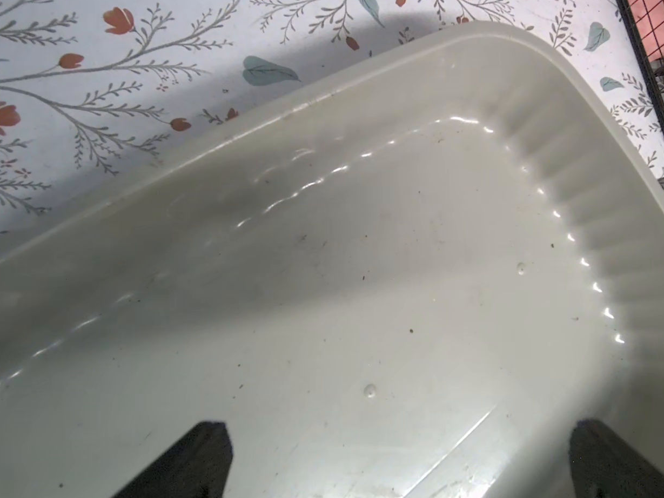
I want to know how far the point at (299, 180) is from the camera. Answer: roughly 20.7 centimeters
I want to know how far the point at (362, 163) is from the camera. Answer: roughly 21.3 centimeters
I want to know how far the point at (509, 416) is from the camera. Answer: roughly 19.9 centimeters
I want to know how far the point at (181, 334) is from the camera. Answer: roughly 19.4 centimeters
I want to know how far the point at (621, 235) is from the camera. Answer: roughly 18.8 centimeters
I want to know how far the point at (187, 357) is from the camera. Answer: roughly 19.2 centimeters
